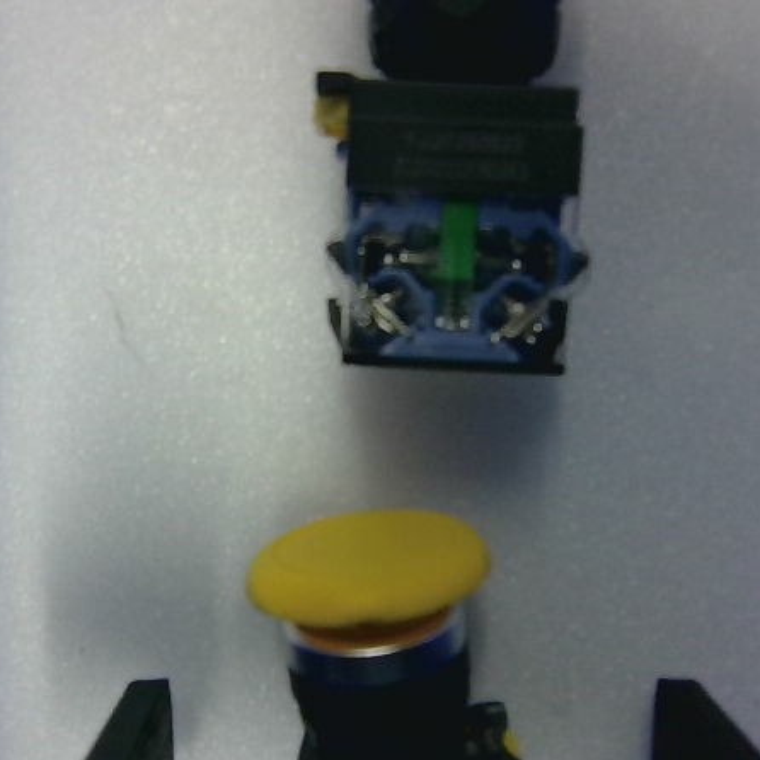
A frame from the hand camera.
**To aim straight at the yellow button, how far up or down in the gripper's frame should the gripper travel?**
32 mm up

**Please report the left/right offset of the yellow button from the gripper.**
5 mm left

